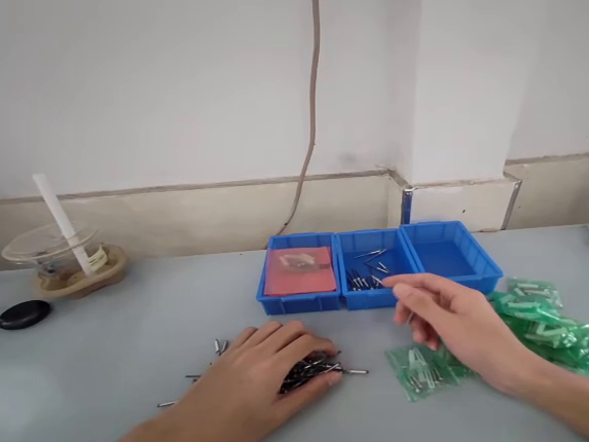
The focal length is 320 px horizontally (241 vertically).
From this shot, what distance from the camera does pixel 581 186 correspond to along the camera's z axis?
0.545m

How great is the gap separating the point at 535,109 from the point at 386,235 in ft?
1.156

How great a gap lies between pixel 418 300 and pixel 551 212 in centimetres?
52.3

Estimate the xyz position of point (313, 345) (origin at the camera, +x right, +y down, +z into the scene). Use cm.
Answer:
(2.1, 16.0, 33.1)

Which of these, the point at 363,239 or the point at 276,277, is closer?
the point at 276,277

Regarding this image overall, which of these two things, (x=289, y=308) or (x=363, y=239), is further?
(x=363, y=239)

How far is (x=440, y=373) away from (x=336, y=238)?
254mm

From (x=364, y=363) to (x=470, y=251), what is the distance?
0.796 ft

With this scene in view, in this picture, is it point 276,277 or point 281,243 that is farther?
point 281,243

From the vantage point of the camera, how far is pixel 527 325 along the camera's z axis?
33.0cm

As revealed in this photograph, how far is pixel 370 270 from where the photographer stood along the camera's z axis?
46.5 cm

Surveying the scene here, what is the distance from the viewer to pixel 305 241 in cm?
50.7

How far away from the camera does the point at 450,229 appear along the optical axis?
1.579ft

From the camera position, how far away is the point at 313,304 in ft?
1.344

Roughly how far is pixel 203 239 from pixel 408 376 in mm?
467

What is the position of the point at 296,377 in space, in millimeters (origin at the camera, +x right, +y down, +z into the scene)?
(5, 202, 336)

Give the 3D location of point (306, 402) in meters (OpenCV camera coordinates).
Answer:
(0.013, 0.213, 0.308)

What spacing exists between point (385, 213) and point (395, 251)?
127 mm

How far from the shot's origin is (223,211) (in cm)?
60.2

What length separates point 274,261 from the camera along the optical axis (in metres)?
0.454

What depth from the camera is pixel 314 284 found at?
398 mm
